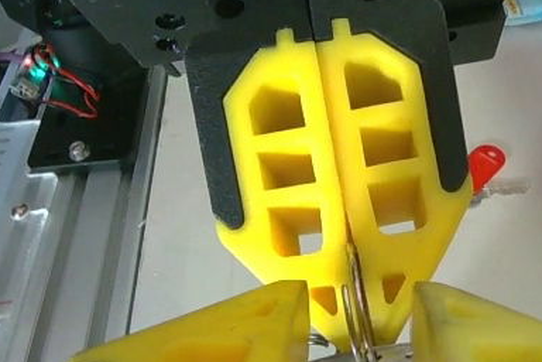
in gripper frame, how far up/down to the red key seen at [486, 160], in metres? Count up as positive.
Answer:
-0.125
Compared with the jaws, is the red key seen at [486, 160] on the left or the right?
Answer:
right
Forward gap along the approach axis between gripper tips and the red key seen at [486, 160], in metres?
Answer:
0.247
